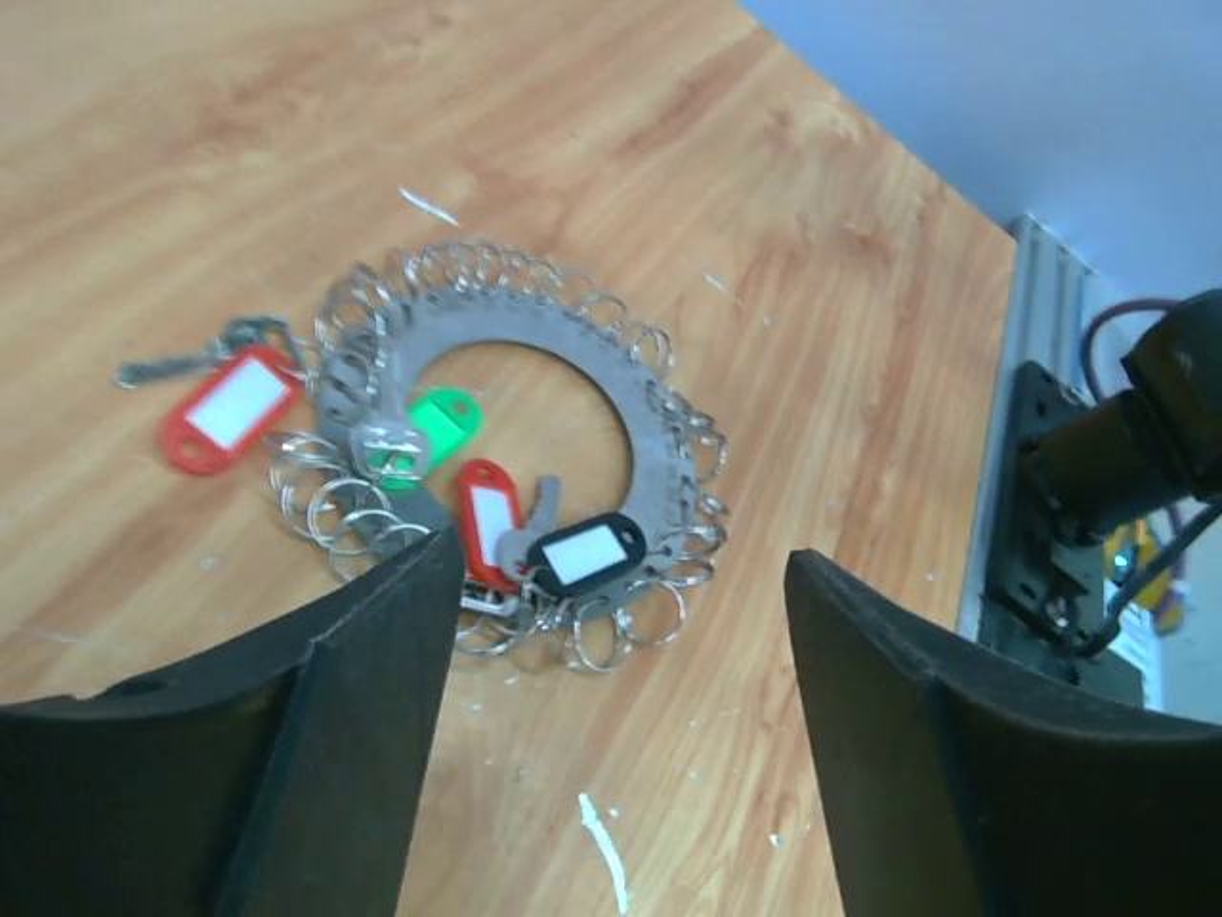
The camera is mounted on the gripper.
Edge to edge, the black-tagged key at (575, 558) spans two centimetres.
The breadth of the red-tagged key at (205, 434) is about two centimetres.
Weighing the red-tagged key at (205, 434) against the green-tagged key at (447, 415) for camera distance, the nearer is the red-tagged key.
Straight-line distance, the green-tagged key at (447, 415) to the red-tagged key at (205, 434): seven centimetres.
